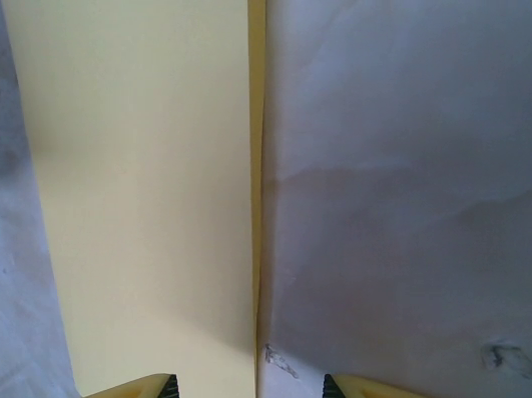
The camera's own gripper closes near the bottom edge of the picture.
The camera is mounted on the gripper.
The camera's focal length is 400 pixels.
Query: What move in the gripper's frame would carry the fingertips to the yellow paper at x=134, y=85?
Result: left by 0.032 metres, up by 0.065 metres, forward by 0.047 metres
